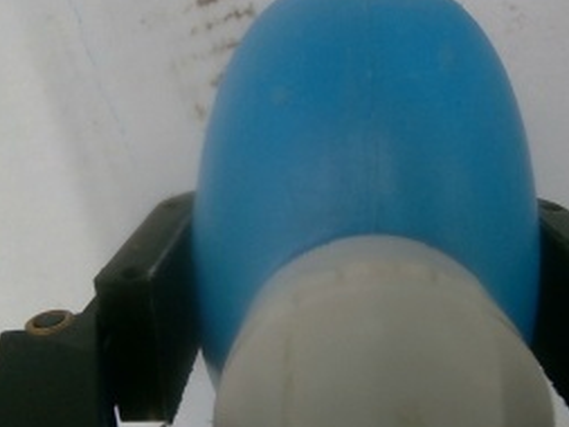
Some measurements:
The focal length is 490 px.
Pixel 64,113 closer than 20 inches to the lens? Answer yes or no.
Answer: yes
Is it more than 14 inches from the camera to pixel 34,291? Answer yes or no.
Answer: no
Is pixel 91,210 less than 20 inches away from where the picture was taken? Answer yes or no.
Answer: yes
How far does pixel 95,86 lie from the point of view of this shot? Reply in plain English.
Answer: Close to 8.9 inches.
